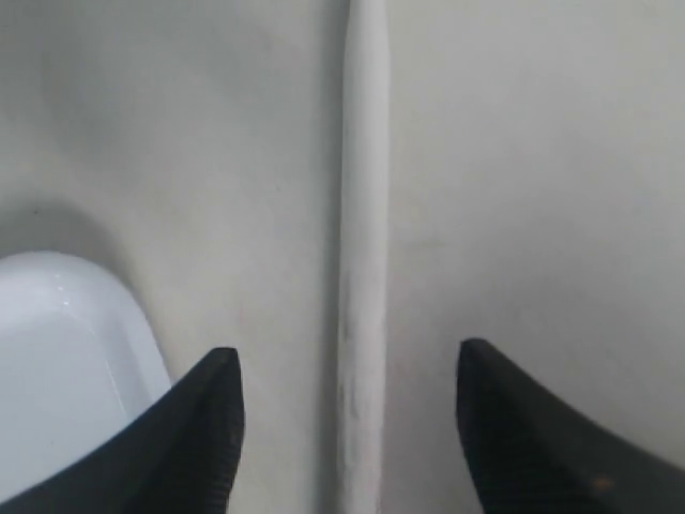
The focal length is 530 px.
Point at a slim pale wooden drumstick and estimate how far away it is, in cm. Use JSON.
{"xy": [364, 215], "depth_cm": 17.4}
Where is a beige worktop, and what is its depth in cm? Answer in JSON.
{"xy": [535, 161], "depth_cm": 18.1}
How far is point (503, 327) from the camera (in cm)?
17.6
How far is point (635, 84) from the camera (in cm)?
18.6
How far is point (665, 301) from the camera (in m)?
0.18
